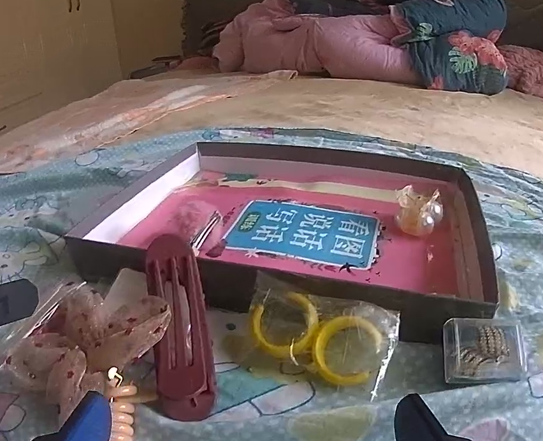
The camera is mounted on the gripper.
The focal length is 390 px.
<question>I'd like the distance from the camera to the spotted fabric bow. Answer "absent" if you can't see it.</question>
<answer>Approximately 0.199 m.</answer>
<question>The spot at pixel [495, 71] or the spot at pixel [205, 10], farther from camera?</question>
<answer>The spot at pixel [205, 10].</answer>
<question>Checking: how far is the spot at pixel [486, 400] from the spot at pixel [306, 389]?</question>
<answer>Approximately 0.095 m.</answer>
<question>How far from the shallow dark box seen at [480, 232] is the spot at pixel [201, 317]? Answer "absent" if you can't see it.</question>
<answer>Approximately 0.209 m.</answer>
